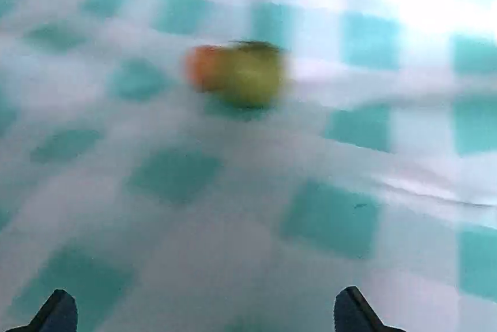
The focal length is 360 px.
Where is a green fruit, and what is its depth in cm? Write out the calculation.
Location: (252, 77)
Endpoints: (220, 73), (284, 76)
Size in pixels = sqrt((284 - 220)**2 + (76 - 73)**2) = 64 px
Real size ~ 5.8 cm
Distance from the camera = focal length * real size / size in pixels = 360 * 5.8 / 64 = 32.6 cm
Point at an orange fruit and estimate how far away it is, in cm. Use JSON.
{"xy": [202, 64], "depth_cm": 32.8}
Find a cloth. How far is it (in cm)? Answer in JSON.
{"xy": [378, 161], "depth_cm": 25.2}
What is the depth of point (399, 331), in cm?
8.0
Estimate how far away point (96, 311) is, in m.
0.181
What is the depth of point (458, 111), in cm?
23.0
